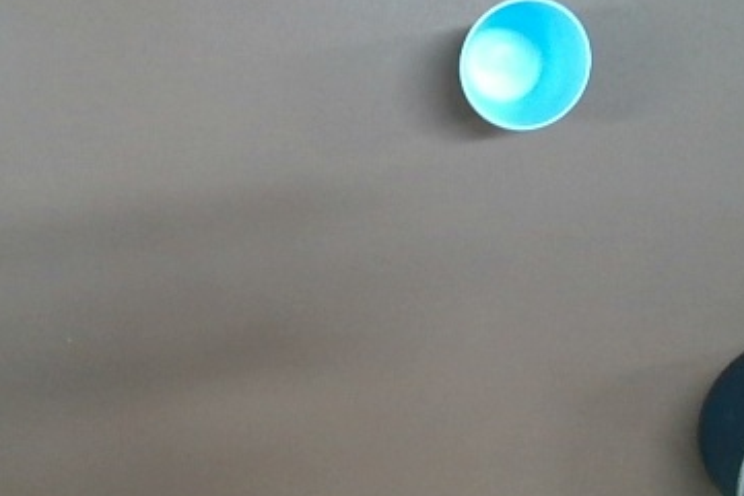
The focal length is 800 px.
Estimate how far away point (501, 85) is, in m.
0.547
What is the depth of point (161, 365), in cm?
62.1
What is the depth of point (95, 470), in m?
0.651
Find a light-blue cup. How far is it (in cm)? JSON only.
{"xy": [524, 60], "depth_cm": 54.0}
